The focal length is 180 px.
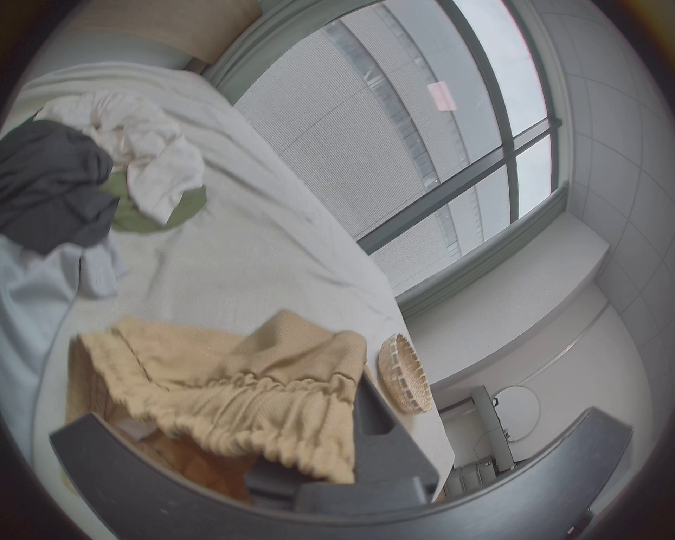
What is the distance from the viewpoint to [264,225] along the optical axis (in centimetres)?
40.7

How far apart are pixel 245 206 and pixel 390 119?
1121mm

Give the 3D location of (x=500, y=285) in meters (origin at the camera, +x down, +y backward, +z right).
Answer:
(0.163, -1.501, 1.725)

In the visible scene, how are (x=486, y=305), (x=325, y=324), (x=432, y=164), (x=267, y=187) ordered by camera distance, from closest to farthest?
(x=325, y=324) → (x=267, y=187) → (x=432, y=164) → (x=486, y=305)

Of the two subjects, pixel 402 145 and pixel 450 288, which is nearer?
pixel 402 145

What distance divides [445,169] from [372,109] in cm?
71.8

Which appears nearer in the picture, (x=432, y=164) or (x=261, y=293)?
(x=261, y=293)

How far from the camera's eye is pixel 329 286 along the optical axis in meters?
0.53

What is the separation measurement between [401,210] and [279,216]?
1143mm

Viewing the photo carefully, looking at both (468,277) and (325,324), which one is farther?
(468,277)

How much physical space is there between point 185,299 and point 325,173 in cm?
114.2

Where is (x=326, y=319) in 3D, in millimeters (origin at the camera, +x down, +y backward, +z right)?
(117, -417, -23)

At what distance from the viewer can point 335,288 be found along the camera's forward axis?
54.8 centimetres

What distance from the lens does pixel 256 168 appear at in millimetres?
533

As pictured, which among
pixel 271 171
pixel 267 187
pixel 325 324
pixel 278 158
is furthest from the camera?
pixel 278 158

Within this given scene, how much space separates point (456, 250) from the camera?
1551 millimetres

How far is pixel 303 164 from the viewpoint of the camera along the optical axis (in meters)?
1.04

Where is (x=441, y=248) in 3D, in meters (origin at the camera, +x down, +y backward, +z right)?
(-0.197, -1.520, 0.967)

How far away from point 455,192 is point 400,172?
46.0 cm

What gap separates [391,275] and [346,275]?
1068 millimetres

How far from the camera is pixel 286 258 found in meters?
0.41

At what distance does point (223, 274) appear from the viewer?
247 mm

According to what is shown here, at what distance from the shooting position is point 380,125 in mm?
944
